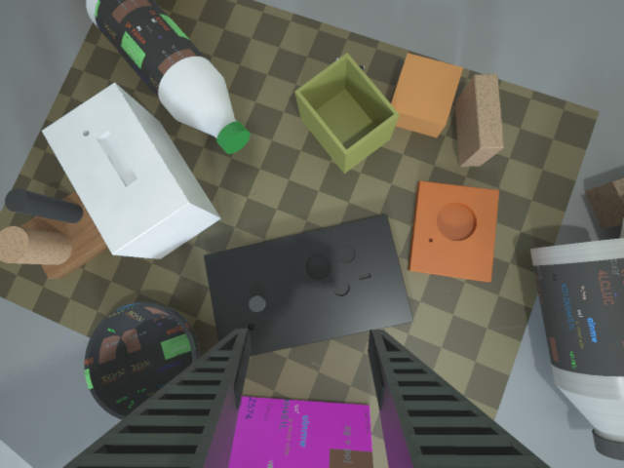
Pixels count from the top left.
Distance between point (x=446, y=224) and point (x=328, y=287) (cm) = 13
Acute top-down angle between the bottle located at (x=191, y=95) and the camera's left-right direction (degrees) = 49
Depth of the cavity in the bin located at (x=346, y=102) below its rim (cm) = 5
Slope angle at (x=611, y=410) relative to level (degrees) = 45
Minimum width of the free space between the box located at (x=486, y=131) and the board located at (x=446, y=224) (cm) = 2
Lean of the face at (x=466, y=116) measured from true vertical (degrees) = 0
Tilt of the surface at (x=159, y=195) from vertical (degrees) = 90
